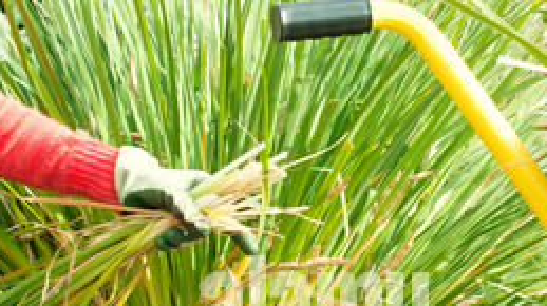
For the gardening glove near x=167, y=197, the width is 0.3 ft.
